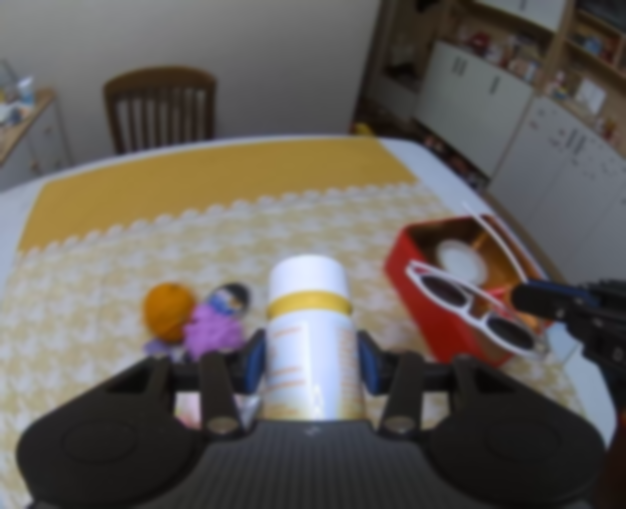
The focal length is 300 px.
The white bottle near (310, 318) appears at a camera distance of 122mm.
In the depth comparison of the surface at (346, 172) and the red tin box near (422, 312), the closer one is the red tin box near (422, 312).
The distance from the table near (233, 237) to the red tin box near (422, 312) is 234mm.
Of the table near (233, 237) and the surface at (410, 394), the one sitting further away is the table near (233, 237).
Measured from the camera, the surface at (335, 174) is 485mm away.
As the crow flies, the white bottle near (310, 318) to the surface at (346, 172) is 413mm.
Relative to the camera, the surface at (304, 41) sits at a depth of 985mm.
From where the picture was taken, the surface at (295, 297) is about 130mm away.
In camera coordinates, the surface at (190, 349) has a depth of 224mm.
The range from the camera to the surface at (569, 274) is 1423mm.
